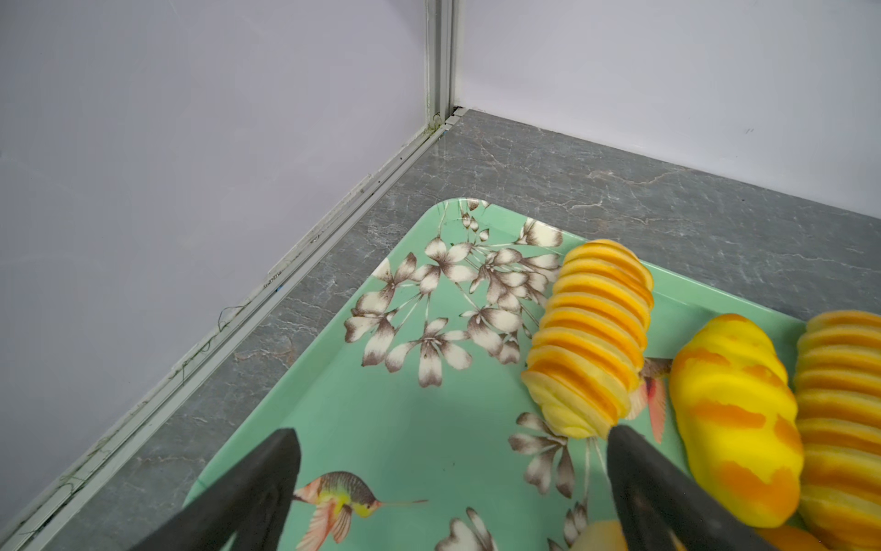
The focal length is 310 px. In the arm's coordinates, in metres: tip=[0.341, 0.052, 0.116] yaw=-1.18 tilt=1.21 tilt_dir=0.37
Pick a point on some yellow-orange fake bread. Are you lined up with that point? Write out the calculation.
Yellow-orange fake bread: pixel (585, 360)
Going straight down, the gripper lands at: (435, 505)
Gap right in the image ≈ 0.086 m
Gap up in the image ≈ 0.059 m
Image right, in the arm's axes = (cos(yaw), sin(yaw)) = (cos(-1.18), sin(-1.18)) = (0.381, -0.925)
Image up, in the arm's axes = (-sin(yaw), cos(yaw)) = (0.925, 0.381)
Move = gap right × image right + gap up × image up = 0.086 × (0.381, -0.925) + 0.059 × (0.925, 0.381) = (0.087, -0.057) m
Goal = tip + move = (0.341, 0.052) + (0.087, -0.057) = (0.428, -0.005) m
Length of the move = √(0.087² + (-0.057)²) = 0.104 m
Lined up (within 0.02 m)? 0.104 ≥ 0.02, so no
